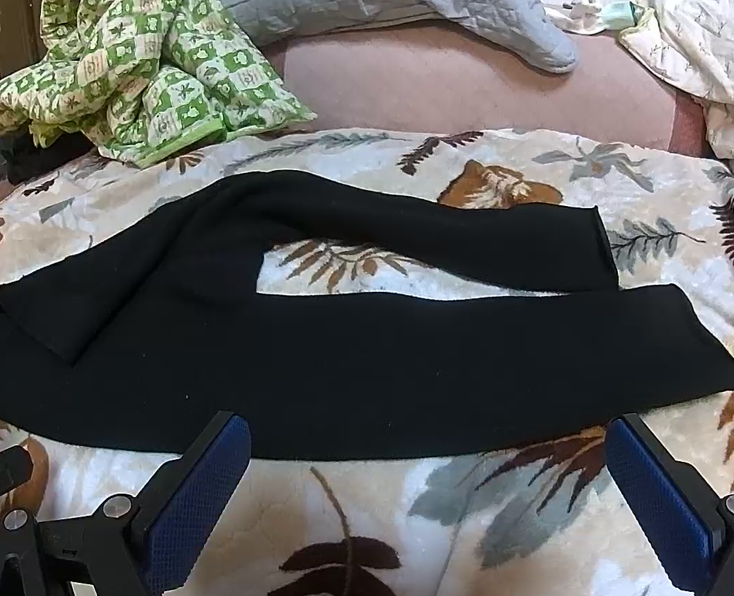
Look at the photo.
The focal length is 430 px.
From the lens, the green checkered quilt at column 139, row 52 is about 0.470 m away.
The distance from the camera to the spot at column 120, row 17 is 0.436 m.
Looking through the camera, the spot at column 631, row 442 is about 0.088 m away.
